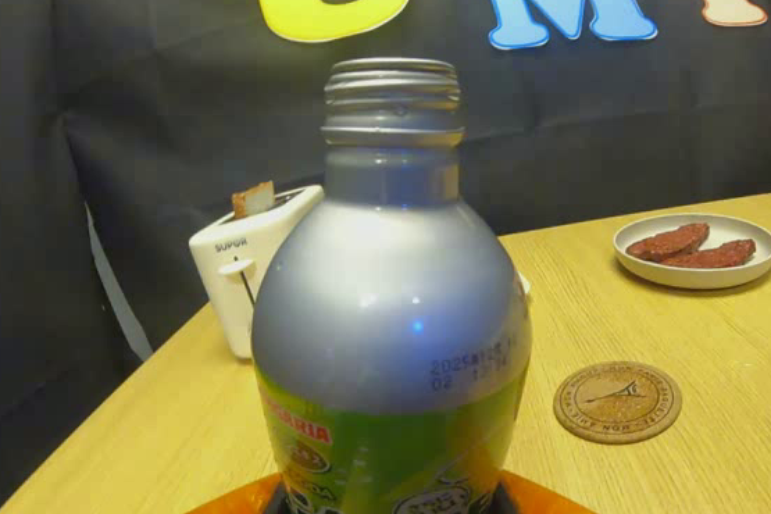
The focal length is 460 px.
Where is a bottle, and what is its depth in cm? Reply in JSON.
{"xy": [391, 338], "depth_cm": 7.8}
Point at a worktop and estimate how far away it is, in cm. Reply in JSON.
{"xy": [741, 449], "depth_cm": 19.7}
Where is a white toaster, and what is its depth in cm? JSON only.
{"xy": [241, 260], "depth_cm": 41.0}
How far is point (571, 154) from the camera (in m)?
0.698
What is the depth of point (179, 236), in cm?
78.7
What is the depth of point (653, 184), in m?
0.706
